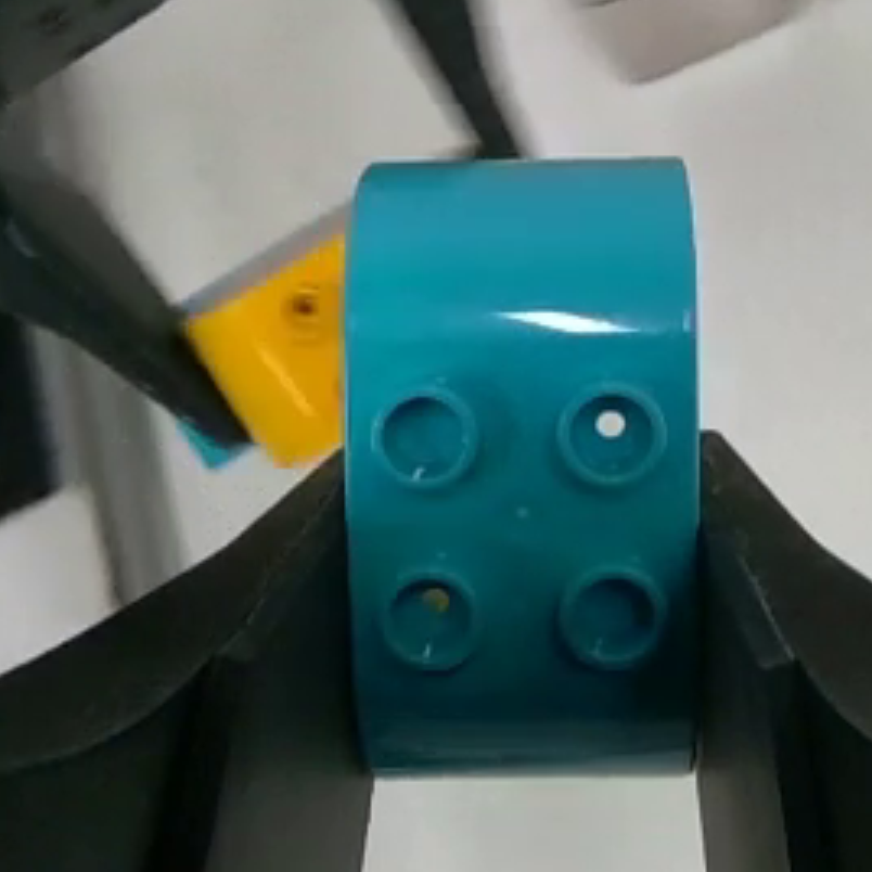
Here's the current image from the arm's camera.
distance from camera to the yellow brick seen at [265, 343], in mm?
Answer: It's 224 mm away.
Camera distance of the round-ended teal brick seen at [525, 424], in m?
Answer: The camera is 0.116 m from the round-ended teal brick seen at [525, 424].
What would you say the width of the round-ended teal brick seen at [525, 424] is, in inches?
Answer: About 1.2 in, judging by the image.
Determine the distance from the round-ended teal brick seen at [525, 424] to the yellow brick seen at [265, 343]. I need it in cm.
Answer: Roughly 11.9 cm.
